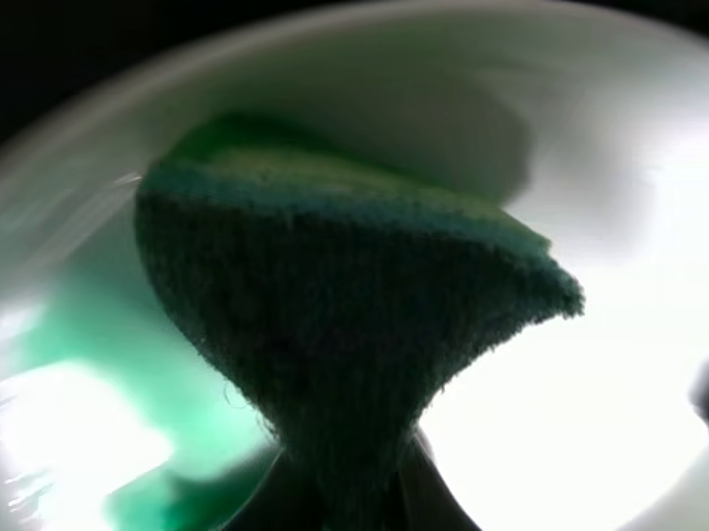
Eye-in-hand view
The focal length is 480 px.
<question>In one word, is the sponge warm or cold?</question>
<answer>Unknown, the photo can't show that.</answer>
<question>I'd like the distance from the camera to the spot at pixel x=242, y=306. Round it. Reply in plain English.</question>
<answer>Somewhere near 8 centimeters.</answer>
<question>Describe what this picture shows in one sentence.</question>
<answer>A dark green sponge with a rough face is pinched in a gripper in front of a shiny white, rounded surface that looks like a bowl or plate.</answer>
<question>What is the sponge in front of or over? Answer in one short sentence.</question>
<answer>The sponge is over a shiny white dish.</answer>
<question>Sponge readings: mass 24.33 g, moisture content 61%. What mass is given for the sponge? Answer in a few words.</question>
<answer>24.33 g</answer>
